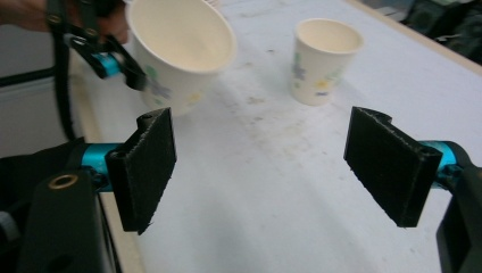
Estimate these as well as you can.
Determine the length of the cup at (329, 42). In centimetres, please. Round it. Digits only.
10

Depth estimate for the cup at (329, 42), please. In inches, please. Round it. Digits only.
12

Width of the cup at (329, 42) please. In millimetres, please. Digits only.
57

